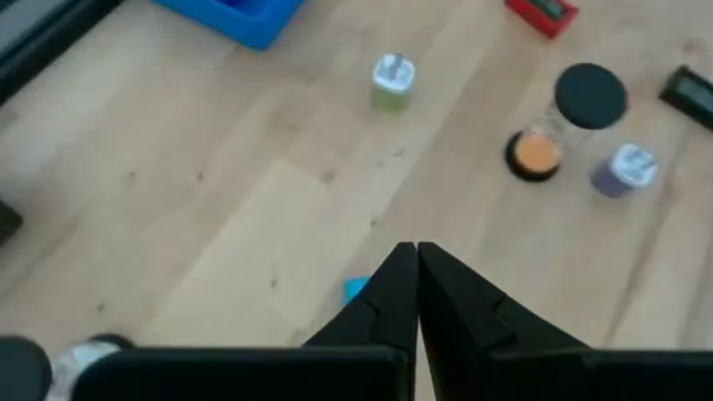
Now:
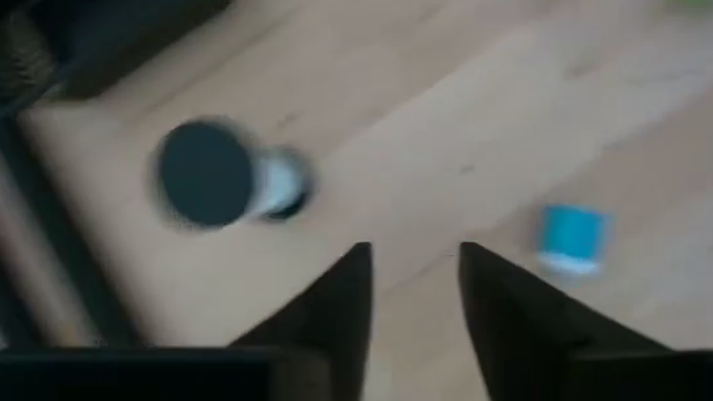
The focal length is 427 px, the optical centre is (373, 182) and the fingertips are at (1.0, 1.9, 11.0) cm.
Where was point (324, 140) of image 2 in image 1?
[141, 312]
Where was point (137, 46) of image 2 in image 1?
out of view
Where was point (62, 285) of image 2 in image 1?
out of view
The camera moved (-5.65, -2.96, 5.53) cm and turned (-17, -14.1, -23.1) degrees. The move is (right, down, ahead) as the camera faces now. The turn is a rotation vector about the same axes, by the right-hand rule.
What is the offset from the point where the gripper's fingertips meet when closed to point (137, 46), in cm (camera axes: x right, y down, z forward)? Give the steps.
Same point in image 1: out of view, so can't triangulate
Estimated depth: about 24.9 cm
Right of the camera: about -13.9 cm
Down from the camera: about -8.0 cm
From the fingertips = (right, down, depth) - fingertips = (-13.9, -8.0, 24.9) - (1.0, 1.9, 11.0) = (-14.9, -9.9, 13.9) cm
Would the fingertips close on that exact spot? no
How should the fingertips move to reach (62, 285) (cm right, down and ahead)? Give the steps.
Same point in image 1: out of view, so can't triangulate
Estimated depth: about 26.3 cm
Right of the camera: about -19.4 cm
Down from the camera: about 6.5 cm
From the fingertips = (right, down, depth) - fingertips = (-19.4, 6.5, 26.3) - (1.0, 1.9, 11.0) = (-20.4, 4.6, 15.3) cm
Would the fingertips close on that exact spot? no
